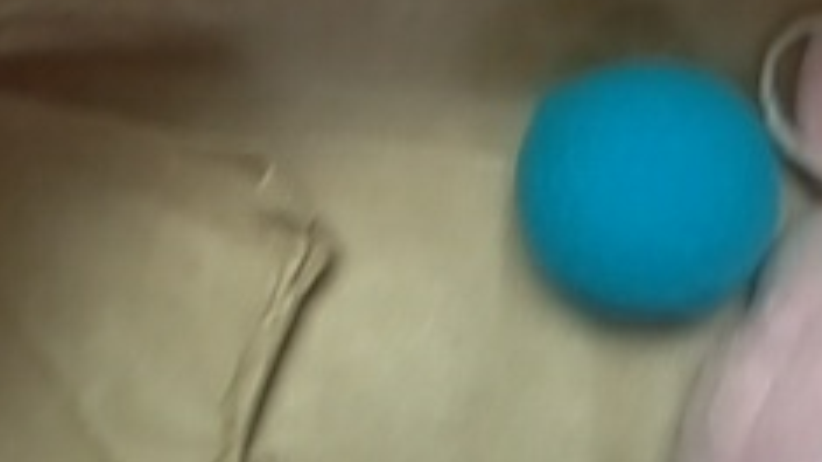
- Width across the blue ball at (652, 187), please. Spell it out.
- Four centimetres
- What's the distance from my viewpoint to the blue ball at (652, 187)? Spell it out.
- Seventeen centimetres
